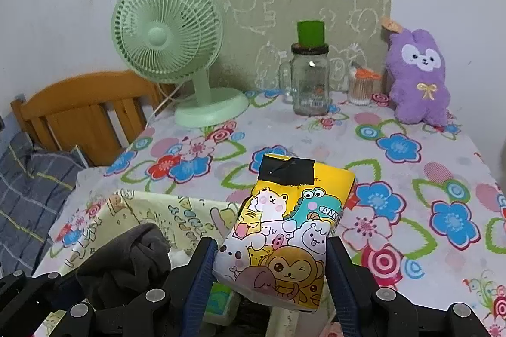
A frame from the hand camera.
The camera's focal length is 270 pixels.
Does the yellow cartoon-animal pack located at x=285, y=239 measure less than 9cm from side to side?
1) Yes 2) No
1
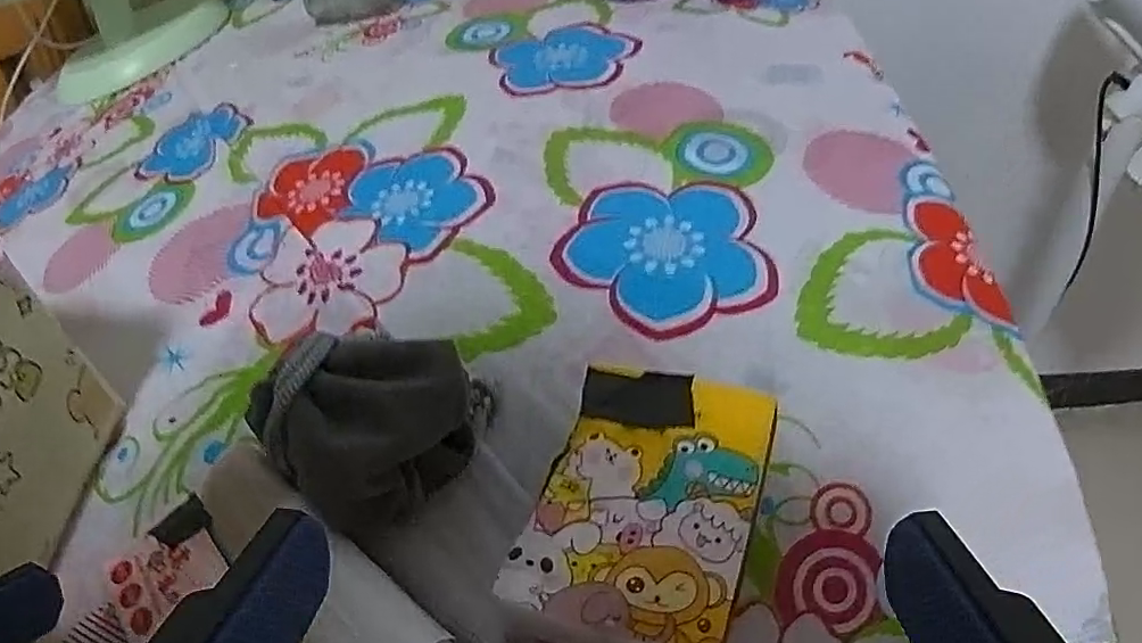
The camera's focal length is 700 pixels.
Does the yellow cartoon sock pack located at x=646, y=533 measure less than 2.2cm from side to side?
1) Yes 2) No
2
